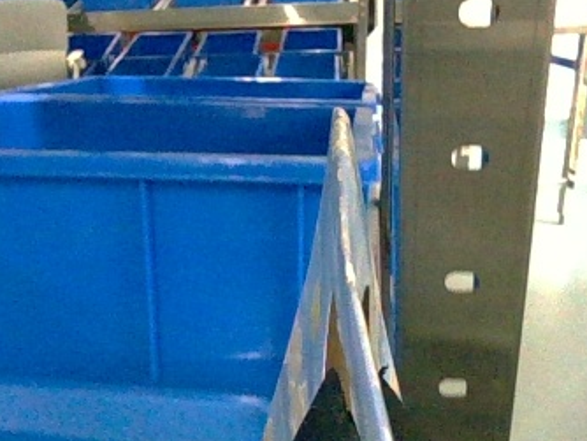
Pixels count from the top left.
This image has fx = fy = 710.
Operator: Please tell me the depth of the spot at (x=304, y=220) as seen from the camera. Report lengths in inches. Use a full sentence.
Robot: The distance from the camera to the spot at (x=304, y=220) is 16.9 in.
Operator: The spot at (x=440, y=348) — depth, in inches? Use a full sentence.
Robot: From the viewpoint of this photo, the spot at (x=440, y=348) is 11.0 in away.
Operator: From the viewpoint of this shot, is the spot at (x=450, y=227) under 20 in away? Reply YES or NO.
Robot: YES.
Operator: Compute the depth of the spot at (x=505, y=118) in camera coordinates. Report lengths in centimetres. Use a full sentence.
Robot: From where the picture was taken, the spot at (x=505, y=118) is about 24.1 cm away.
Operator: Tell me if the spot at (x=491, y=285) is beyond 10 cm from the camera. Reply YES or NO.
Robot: YES.
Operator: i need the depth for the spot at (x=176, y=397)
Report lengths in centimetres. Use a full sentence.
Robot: In camera coordinates, the spot at (x=176, y=397) has a depth of 45.8 cm.
